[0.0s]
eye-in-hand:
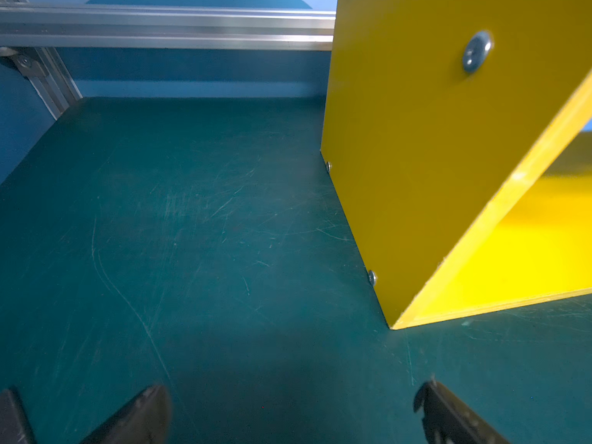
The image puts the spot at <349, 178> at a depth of 0.22 meters.
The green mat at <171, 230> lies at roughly 0.22 meters from the camera.
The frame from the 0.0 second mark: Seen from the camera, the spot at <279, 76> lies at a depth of 0.37 meters.
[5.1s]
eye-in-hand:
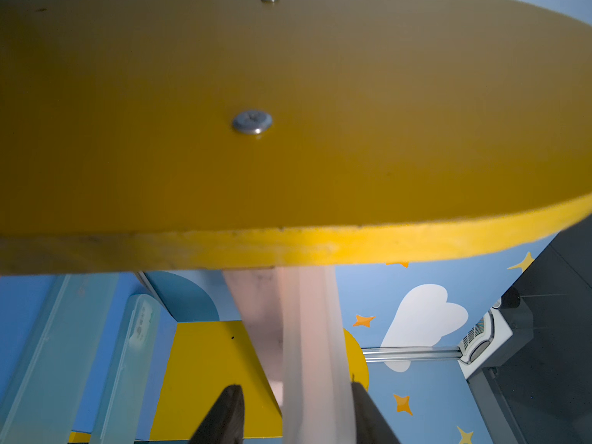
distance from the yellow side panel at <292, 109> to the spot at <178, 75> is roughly 0.04 meters
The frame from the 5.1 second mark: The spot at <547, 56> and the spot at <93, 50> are 0.16 meters apart.
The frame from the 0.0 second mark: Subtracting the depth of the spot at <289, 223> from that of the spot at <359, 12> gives -0.05 meters.
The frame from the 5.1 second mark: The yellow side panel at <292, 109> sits 0.07 meters from the camera.
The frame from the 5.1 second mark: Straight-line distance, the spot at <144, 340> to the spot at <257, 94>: 0.45 meters.
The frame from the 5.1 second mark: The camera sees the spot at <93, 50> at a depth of 0.10 meters.
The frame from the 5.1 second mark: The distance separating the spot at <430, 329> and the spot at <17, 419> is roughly 0.85 meters.
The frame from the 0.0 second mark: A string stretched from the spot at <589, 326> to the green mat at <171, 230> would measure 0.32 meters.
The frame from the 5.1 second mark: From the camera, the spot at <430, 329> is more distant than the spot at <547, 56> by 0.66 meters.
